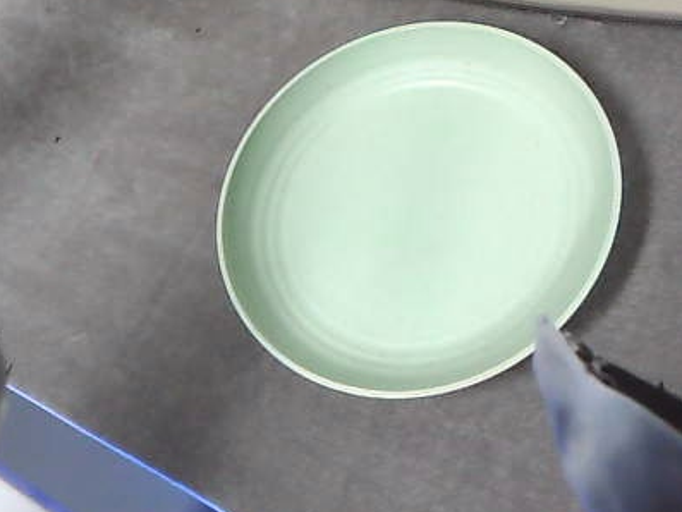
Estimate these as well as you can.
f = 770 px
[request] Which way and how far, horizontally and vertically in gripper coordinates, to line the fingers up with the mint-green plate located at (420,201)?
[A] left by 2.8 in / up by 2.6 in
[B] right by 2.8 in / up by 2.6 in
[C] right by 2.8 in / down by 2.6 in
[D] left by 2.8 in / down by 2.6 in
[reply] [C] right by 2.8 in / down by 2.6 in
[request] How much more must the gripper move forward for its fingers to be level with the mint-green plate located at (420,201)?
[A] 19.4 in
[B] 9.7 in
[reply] [B] 9.7 in
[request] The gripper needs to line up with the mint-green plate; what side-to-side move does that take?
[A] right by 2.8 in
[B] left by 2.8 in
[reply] [A] right by 2.8 in
